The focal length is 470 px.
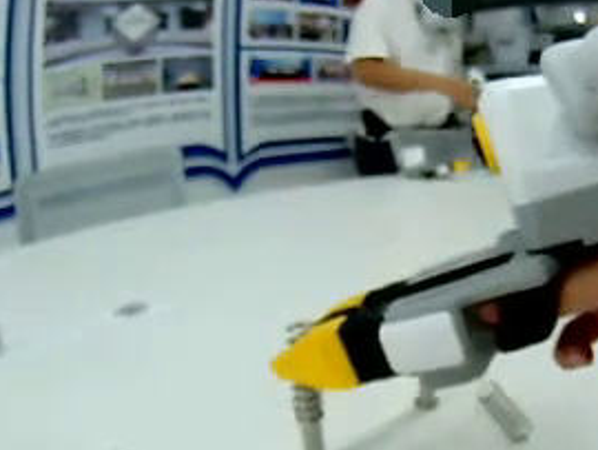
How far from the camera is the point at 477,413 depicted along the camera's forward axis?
0.861 feet

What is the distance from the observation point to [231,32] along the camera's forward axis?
224.3cm

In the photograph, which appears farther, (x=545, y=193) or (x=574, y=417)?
(x=574, y=417)

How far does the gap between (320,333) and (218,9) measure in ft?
7.653

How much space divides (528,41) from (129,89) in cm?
207.5

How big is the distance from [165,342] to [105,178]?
0.767 meters

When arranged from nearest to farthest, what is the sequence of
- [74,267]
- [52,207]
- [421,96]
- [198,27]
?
[74,267] → [52,207] → [421,96] → [198,27]

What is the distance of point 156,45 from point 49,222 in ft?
4.426

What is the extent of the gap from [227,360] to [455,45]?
156.9 cm

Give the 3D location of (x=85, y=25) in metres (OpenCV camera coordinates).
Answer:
(-1.008, -0.918, 1.856)

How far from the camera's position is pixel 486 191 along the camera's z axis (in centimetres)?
110.2

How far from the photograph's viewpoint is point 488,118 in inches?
6.14

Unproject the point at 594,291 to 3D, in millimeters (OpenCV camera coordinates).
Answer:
(102, 21, 140)

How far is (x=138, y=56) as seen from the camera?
79.79 inches

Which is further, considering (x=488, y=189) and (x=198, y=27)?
(x=198, y=27)

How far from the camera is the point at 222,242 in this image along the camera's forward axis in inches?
29.33

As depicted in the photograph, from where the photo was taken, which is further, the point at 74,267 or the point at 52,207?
the point at 52,207

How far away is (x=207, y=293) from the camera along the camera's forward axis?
52.3cm

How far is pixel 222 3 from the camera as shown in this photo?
2.183m

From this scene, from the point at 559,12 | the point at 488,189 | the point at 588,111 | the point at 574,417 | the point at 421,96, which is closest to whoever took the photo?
the point at 588,111

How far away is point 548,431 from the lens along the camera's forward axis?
233 millimetres

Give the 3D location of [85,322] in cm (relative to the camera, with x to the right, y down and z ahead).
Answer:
(-23.7, 9.4, 46.9)

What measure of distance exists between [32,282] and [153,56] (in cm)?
169.6
